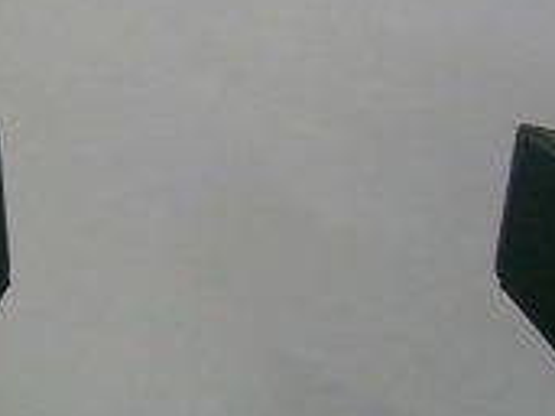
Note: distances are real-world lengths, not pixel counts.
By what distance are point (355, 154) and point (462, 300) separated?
5.4 cm

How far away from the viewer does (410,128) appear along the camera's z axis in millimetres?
217

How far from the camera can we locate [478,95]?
8.52 inches

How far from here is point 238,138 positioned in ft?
0.76

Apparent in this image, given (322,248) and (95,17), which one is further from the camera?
(95,17)

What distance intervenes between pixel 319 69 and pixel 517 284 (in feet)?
0.47

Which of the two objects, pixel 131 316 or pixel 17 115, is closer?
pixel 131 316

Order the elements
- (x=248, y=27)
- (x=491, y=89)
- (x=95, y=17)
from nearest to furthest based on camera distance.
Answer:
(x=491, y=89)
(x=248, y=27)
(x=95, y=17)

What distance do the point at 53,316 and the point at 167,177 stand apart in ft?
0.19

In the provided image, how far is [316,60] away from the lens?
0.24 meters

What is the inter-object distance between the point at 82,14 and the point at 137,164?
93mm

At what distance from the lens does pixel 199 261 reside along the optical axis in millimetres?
211

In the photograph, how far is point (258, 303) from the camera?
19.9 centimetres

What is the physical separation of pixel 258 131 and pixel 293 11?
0.06 meters

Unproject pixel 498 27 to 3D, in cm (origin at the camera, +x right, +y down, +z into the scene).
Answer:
(6.9, -5.7, 22.8)

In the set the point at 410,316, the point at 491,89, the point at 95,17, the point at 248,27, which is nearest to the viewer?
the point at 410,316

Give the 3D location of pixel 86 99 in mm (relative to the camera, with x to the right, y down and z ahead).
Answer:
(-73, -41, 260)

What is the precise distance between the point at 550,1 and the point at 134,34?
14.9 centimetres

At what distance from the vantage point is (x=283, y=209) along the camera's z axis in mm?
213

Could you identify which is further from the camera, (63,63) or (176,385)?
(63,63)

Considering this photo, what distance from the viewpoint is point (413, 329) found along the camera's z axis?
0.18 m

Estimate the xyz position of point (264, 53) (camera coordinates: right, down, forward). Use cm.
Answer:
(-0.5, -5.5, 24.9)

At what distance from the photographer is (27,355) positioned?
209 millimetres
